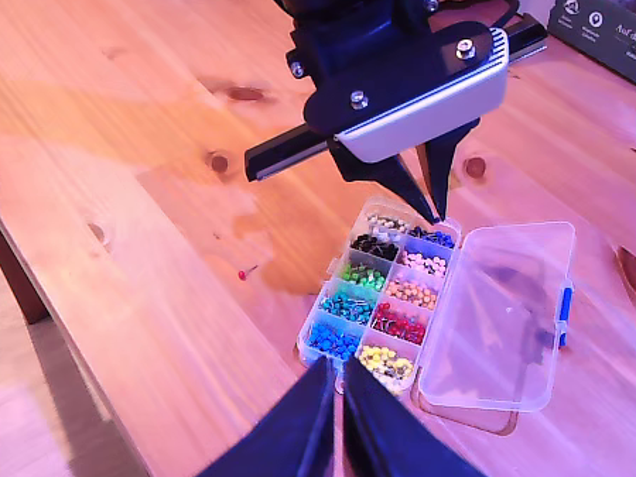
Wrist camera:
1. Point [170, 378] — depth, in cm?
33.7 cm
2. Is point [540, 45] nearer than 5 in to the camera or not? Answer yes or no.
no
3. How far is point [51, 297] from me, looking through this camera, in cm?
36.8 cm
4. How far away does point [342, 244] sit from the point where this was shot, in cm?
40.7 cm
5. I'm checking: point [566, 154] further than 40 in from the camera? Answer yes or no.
no
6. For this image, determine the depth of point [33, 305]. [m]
1.241 m
